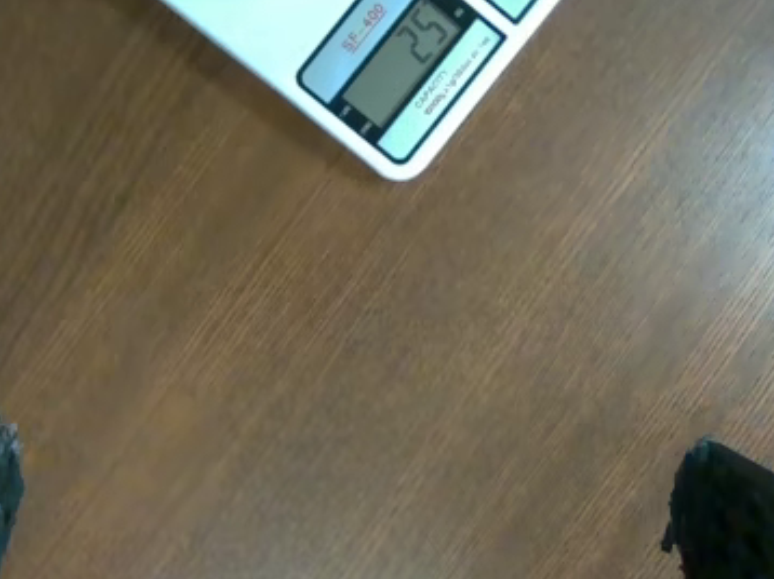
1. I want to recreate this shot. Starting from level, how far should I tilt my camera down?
88 deg.
